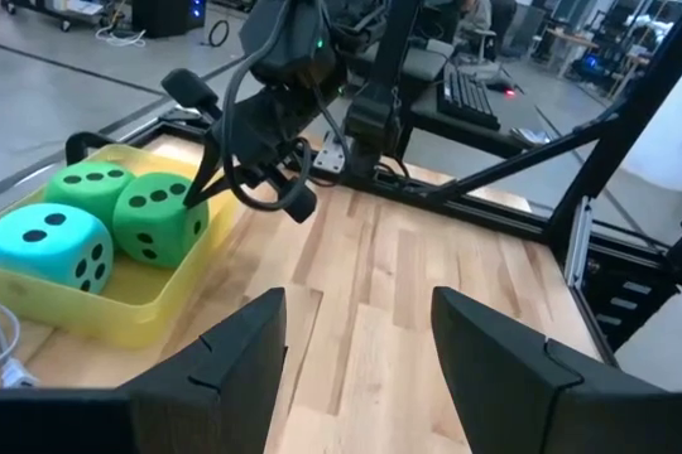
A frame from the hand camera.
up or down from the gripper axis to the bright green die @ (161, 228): down
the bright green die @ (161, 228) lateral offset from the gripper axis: 183 mm left
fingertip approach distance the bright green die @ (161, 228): 305 mm
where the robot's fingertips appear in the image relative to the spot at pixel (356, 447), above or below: above
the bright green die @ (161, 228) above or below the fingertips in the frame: above
